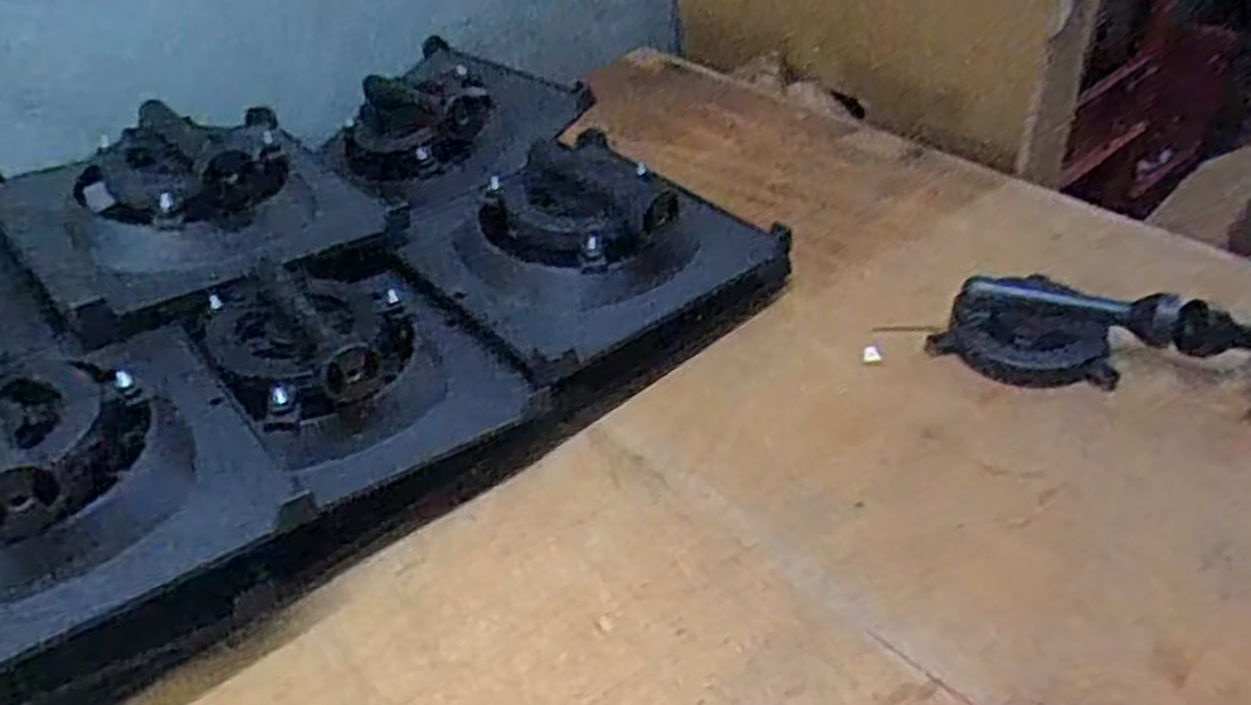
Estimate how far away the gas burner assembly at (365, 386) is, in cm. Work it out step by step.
Edge pixels: (270, 459), (494, 352)
Actual size ~ 20.3 cm
Size in pixels = sqrt((494 - 270)**2 + (459 - 352)**2) = 248 px
Focal length ~ 950 px
Distance = focal length * actual size / size in pixels = 950 * 20.3 / 248 = 77.8 cm
